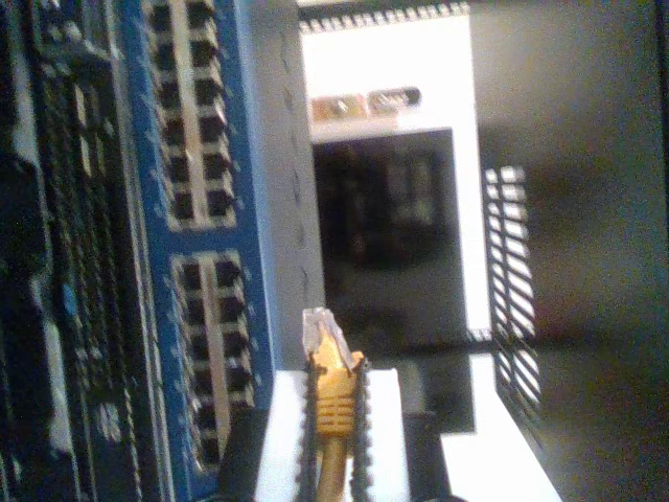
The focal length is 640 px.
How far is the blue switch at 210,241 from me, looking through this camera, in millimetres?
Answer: 249 mm
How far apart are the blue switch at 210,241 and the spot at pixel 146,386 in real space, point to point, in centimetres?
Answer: 6.0 cm
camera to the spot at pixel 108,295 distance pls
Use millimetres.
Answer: 240 mm
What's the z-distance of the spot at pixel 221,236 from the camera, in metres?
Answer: 0.249 m
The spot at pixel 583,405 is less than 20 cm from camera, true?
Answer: No
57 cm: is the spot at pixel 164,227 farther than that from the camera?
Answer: No
